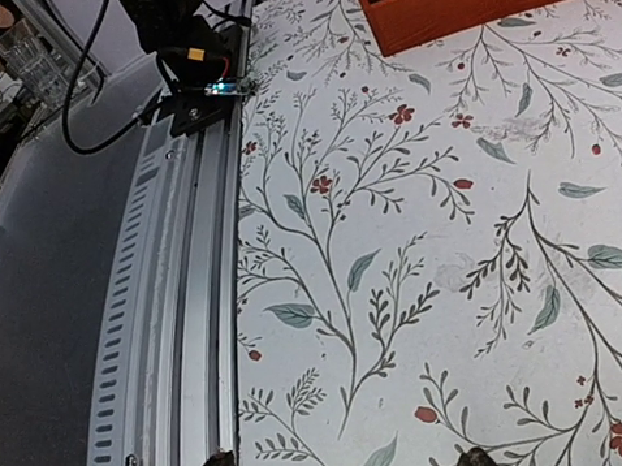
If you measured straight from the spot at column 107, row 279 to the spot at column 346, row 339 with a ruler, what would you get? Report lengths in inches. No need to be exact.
9 in

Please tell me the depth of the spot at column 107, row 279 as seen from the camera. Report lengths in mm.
352 mm

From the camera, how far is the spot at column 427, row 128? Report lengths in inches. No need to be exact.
11 in

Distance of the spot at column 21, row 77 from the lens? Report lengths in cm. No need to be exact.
72 cm

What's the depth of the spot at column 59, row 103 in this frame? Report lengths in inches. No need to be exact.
31 in

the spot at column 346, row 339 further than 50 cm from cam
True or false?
False

